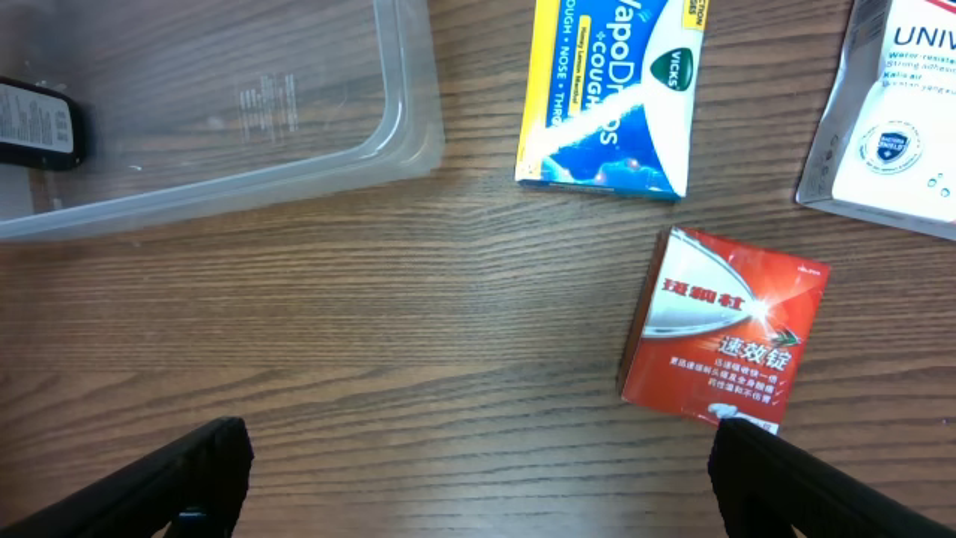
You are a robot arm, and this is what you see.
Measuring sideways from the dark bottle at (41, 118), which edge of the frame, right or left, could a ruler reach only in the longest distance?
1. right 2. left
1

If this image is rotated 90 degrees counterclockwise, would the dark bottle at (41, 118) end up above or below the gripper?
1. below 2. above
1

